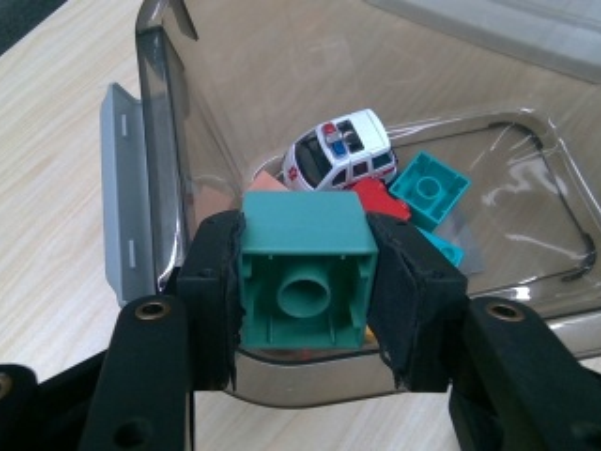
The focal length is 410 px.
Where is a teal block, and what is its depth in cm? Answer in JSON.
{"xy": [431, 185], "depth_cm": 22.5}
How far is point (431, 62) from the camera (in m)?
0.283
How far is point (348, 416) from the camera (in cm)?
20.8
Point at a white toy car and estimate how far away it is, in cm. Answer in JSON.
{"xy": [342, 155], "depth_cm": 21.5}
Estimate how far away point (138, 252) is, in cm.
13.8
